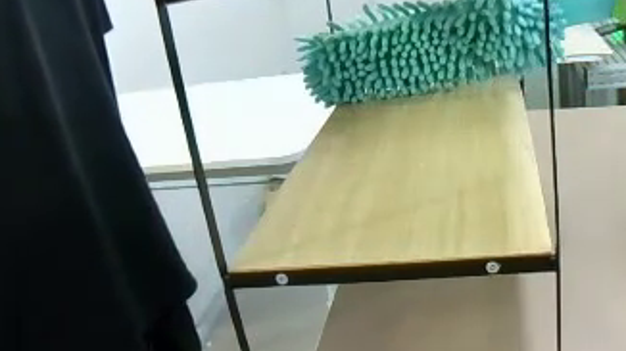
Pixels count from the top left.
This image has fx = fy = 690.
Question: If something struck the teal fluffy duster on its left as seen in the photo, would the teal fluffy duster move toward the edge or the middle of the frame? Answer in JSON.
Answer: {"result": "the edge"}

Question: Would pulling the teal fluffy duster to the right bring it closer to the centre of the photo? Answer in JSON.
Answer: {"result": "no"}

